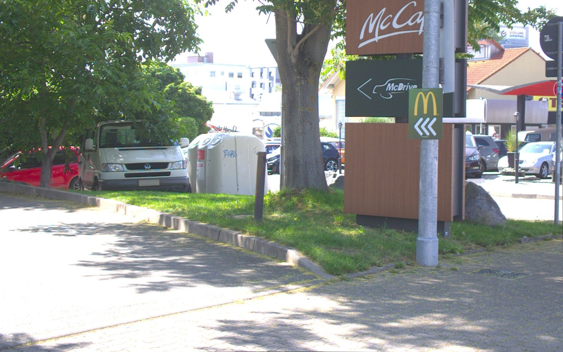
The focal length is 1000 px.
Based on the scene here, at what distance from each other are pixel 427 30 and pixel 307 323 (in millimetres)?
5189

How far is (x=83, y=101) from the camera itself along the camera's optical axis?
61.0 ft

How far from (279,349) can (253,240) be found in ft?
14.8

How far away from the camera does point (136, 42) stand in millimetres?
22368

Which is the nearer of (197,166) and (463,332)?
(463,332)

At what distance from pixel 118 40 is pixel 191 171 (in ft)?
10.6

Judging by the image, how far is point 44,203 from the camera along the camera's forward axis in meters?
16.2

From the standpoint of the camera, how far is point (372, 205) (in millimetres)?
11878

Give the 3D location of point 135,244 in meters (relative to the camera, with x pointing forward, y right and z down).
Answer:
(11.34, -1.63, 0.81)

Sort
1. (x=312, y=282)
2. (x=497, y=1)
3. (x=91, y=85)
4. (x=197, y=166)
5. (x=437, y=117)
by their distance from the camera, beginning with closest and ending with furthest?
1. (x=312, y=282)
2. (x=437, y=117)
3. (x=497, y=1)
4. (x=91, y=85)
5. (x=197, y=166)

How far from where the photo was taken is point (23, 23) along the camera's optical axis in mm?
18595

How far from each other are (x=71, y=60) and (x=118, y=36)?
1011mm

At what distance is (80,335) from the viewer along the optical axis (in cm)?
654

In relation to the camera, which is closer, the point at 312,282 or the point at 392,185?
the point at 312,282

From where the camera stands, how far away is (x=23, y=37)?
19795mm

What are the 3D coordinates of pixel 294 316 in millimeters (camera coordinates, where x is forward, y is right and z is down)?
(7479, 112, 1064)

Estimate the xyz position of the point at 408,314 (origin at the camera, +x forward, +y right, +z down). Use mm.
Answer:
(7596, 977, 1066)

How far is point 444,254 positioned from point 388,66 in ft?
8.70

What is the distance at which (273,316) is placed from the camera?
7.50m

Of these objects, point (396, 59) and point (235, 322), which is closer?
point (235, 322)

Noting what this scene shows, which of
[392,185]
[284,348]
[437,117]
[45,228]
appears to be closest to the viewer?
[284,348]

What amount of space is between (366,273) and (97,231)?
4.46 meters

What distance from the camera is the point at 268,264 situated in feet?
32.1
